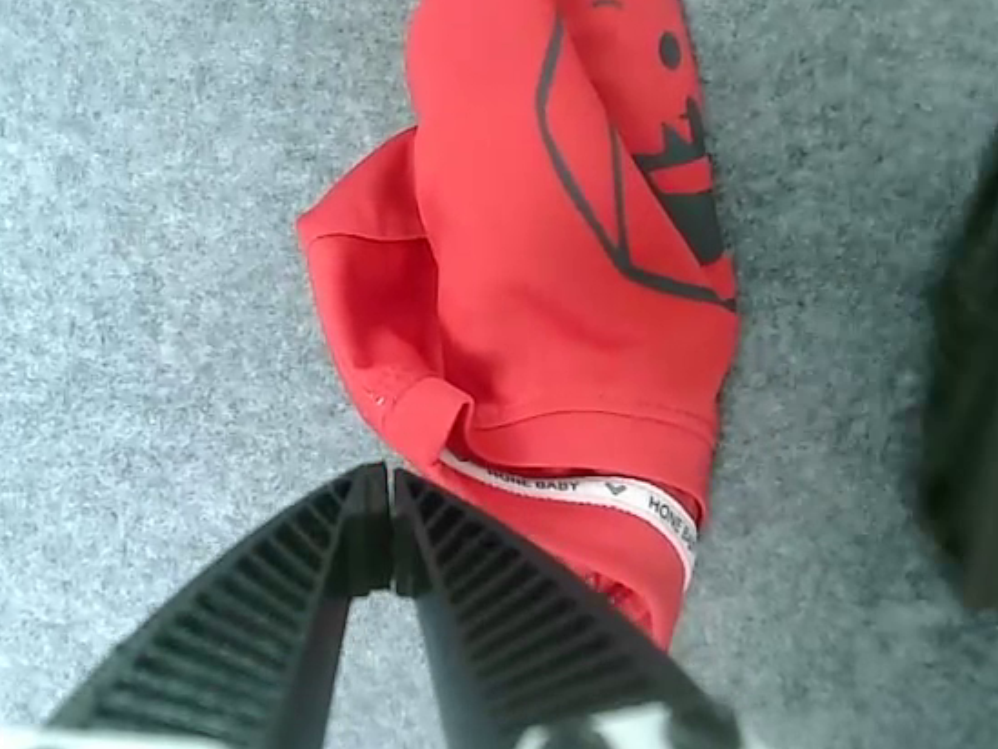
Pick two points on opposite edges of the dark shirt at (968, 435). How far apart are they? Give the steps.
Actual span ≈ 12.3 cm
Edge pixels: (968, 206), (968, 606)
Span in pixels = 606 - 206 = 400 px
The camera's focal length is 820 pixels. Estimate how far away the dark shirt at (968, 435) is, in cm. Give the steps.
Distance = focal length · actual span / span in pixels = 820 · 12.3 / 400 = 25.2 cm
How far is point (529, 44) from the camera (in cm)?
20.4
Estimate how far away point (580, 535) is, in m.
0.211
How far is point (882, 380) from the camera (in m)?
0.255
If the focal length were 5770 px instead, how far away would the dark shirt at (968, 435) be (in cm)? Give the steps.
Distance = focal length · actual span / span in pixels = 5770 · 12.3 / 400 = 177.4 cm
